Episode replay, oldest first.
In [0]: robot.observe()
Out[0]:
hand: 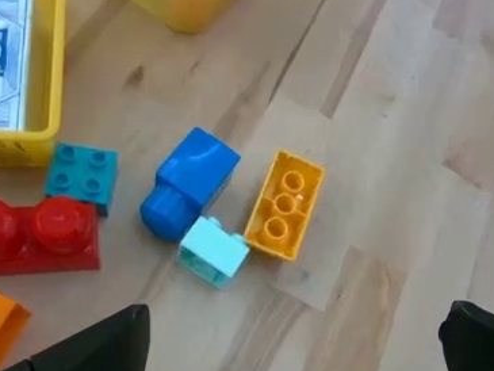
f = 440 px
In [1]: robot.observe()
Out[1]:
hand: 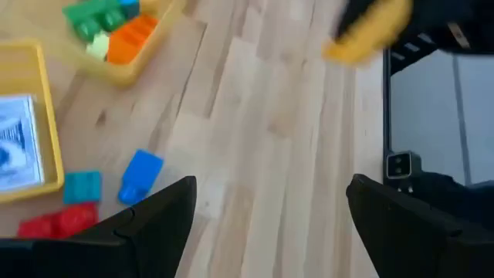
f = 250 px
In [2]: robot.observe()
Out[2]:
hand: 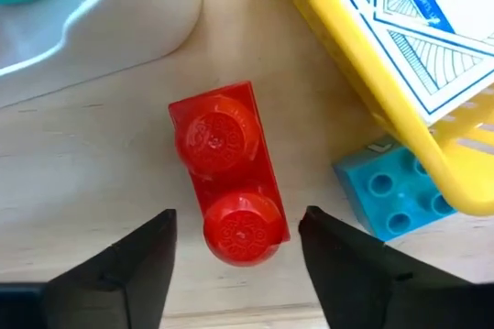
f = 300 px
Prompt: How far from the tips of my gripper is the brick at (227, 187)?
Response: The brick at (227, 187) sits 0.6 inches from the gripper's fingertips.

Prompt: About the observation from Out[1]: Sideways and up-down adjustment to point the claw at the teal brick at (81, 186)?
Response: To center the teal brick at (81, 186) on the tool axis, the gripper moves 7.3 inches left and 3.1 inches down.

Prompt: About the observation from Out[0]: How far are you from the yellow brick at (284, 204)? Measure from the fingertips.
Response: Measured from the fingertips, the yellow brick at (284, 204) is 6.1 inches away.

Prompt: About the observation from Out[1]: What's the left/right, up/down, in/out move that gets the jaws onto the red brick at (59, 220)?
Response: Relative to the jaws and in their own frame, the red brick at (59, 220) is 7.6 inches left, 3.8 inches down and 3.9 inches forward.

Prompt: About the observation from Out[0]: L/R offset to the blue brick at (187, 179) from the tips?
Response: The lateral offset of the blue brick at (187, 179) from the gripper fingertips is 1.9 inches left.

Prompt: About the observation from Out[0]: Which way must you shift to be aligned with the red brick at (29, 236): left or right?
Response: In the photo, the red brick at (29, 236) is found to the left of the gripper.

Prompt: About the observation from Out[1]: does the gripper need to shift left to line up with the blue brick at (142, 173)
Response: yep

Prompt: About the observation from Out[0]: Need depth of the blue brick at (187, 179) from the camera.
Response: The blue brick at (187, 179) lies at roughly 9.2 inches from the camera.

